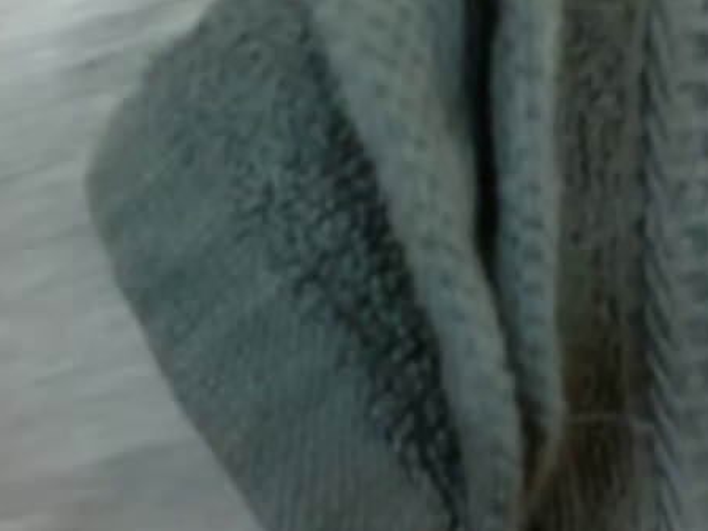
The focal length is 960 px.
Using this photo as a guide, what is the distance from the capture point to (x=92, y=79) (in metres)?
0.110

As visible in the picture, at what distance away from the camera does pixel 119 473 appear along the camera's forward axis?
118 millimetres

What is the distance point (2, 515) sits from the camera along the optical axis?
0.382 ft

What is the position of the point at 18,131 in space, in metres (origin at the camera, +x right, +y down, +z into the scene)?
(-0.037, -0.015, 0.109)

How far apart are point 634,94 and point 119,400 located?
0.072 m

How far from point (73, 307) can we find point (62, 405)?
0.012m

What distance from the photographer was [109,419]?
11.7 cm

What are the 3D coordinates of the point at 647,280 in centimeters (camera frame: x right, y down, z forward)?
(3.6, 0.2, 11.8)

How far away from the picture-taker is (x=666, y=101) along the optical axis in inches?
4.48

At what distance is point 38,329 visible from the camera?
0.113m

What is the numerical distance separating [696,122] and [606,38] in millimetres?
15

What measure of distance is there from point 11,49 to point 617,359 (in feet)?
0.261

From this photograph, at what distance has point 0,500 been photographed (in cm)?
11.6

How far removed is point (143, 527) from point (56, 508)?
0.41 inches

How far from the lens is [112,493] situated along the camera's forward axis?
0.119 meters

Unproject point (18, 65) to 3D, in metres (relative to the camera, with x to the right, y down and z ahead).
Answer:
(-0.036, -0.022, 0.108)

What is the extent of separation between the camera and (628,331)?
120 mm
